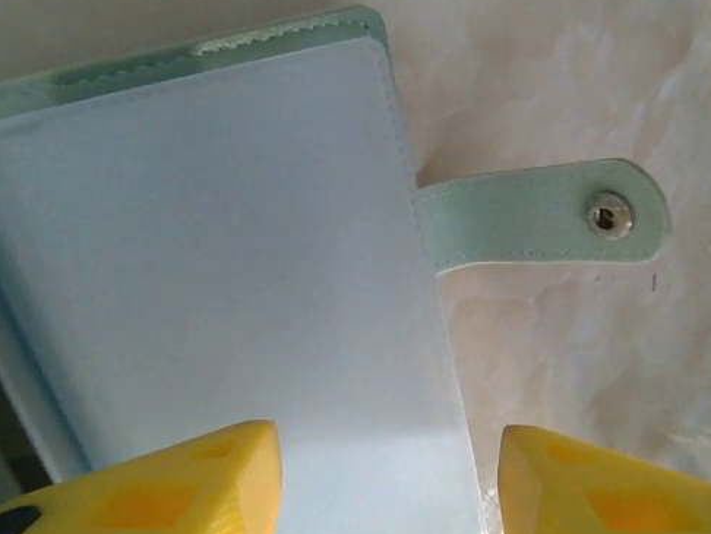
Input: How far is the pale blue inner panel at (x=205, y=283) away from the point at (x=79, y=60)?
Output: In the real scene, the pale blue inner panel at (x=205, y=283) and the point at (x=79, y=60) are separated by 1.6 in, point to point.
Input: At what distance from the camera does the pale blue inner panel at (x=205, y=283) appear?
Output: The pale blue inner panel at (x=205, y=283) sits 3.7 in from the camera.
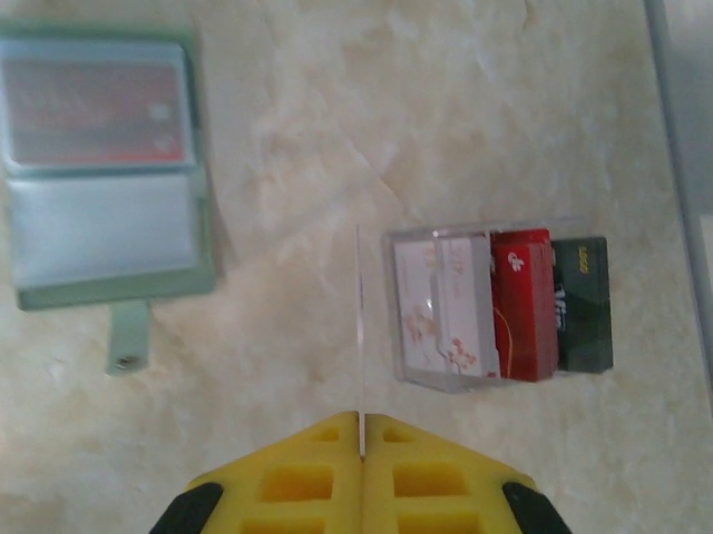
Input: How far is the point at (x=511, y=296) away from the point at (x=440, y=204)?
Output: In the real scene, the point at (x=511, y=296) and the point at (x=440, y=204) are separated by 3.4 in, point to point.
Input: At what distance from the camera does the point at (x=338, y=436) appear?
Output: The point at (x=338, y=436) sits 3.2 in from the camera.
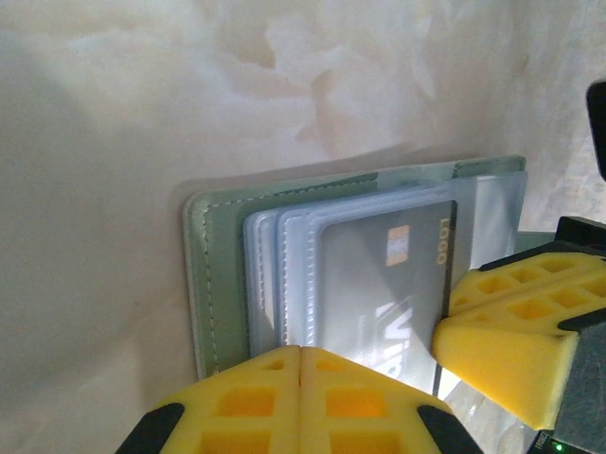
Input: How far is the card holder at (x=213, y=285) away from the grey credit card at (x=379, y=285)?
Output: In the real scene, the card holder at (x=213, y=285) and the grey credit card at (x=379, y=285) are separated by 1.9 in, point to point.
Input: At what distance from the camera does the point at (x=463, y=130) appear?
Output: The point at (x=463, y=130) sits 5.8 in from the camera.
